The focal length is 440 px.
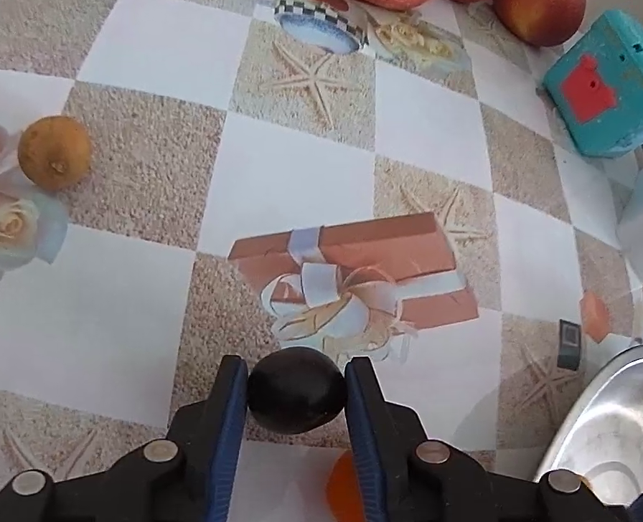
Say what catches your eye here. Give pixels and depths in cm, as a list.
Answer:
- orange [344, 500]: 12.0 cm
- small brown fruit [54, 153]: 12.0 cm
- dark plum [296, 404]: 11.7 cm

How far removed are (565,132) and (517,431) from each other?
205 mm

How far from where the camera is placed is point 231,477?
3.48 inches

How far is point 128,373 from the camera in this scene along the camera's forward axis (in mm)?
128

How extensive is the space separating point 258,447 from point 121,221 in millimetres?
90

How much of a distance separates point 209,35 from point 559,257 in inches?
8.26

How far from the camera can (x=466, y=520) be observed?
6.3 cm

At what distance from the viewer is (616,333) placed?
0.219 meters

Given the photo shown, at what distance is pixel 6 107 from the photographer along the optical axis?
0.136m

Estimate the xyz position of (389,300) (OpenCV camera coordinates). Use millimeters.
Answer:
(26, 15, 169)

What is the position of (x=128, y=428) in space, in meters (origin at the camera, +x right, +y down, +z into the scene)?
(-0.060, 0.053, 0.122)

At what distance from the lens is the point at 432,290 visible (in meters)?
0.178

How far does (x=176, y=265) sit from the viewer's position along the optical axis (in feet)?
0.473

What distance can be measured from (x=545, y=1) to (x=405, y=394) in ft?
0.952

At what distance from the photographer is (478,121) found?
0.738 ft

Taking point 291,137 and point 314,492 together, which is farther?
point 291,137

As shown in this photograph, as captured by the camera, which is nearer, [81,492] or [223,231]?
[81,492]

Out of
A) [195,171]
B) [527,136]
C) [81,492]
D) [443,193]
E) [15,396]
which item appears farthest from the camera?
[527,136]
